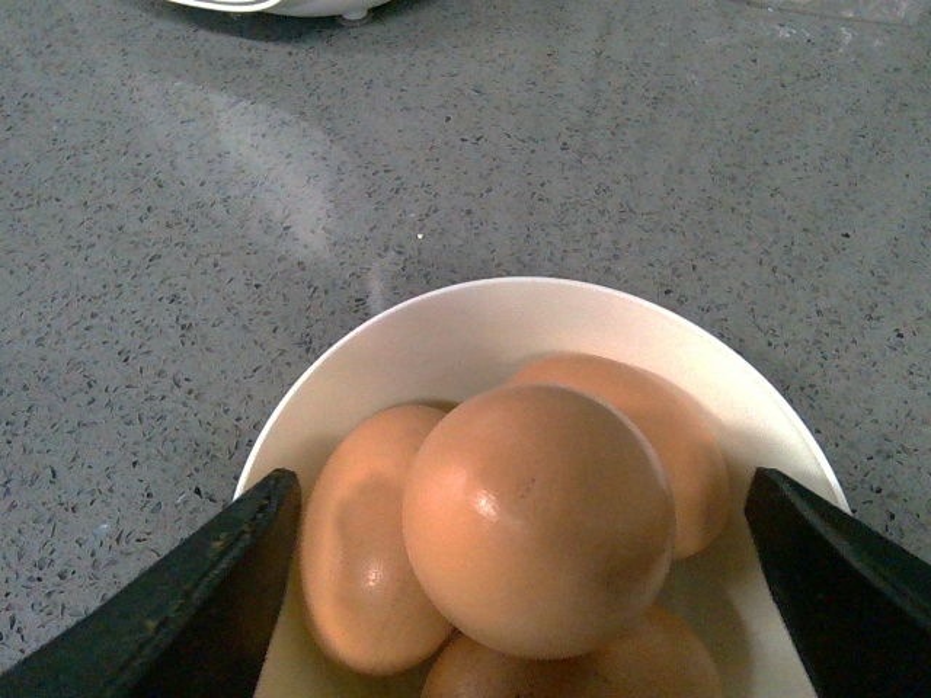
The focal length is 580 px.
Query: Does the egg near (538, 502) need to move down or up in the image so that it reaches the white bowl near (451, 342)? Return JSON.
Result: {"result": "up"}
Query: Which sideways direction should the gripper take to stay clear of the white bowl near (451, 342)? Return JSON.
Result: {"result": "right"}
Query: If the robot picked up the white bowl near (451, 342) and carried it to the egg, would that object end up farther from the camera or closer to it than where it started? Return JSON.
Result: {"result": "closer"}
